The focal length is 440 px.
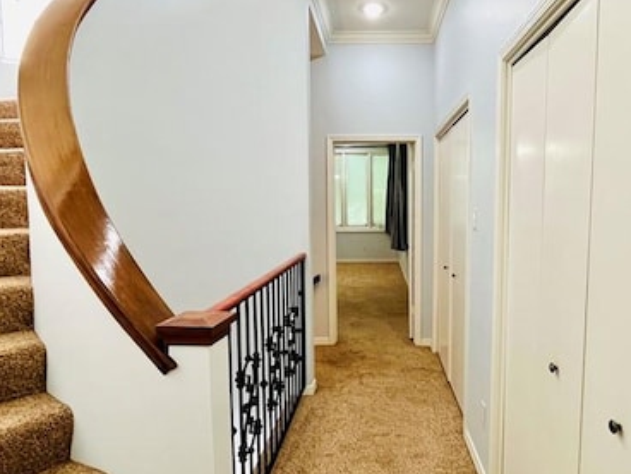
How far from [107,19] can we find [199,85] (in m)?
0.65

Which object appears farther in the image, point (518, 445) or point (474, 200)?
point (474, 200)

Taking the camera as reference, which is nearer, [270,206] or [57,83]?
[57,83]

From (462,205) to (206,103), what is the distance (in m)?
1.95

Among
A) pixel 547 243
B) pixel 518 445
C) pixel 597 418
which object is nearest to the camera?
pixel 597 418

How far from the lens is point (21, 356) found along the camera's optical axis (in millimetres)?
1590

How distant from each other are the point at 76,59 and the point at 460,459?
3065mm

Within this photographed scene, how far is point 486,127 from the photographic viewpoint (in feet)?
6.58

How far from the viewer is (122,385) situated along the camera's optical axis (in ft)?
4.53

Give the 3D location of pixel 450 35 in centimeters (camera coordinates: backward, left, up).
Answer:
(-301, -98, 143)

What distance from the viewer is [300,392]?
10.2ft

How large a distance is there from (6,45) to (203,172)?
1720 mm

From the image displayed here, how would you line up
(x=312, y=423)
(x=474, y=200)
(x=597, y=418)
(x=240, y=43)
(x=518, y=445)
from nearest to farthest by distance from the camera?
1. (x=597, y=418)
2. (x=518, y=445)
3. (x=474, y=200)
4. (x=312, y=423)
5. (x=240, y=43)

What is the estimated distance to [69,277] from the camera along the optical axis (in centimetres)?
147

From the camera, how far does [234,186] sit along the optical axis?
3.32 metres

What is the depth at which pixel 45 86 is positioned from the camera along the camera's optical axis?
1624mm

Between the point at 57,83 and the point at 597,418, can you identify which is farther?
the point at 57,83

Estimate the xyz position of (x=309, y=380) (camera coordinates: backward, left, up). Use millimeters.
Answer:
(-3171, 10, -1040)

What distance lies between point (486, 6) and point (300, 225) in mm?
1785

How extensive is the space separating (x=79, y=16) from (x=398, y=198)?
19.9 ft

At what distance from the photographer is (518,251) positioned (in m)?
1.61

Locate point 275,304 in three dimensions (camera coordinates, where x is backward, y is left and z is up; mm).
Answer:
(-2537, 201, -391)

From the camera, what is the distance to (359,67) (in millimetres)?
4026
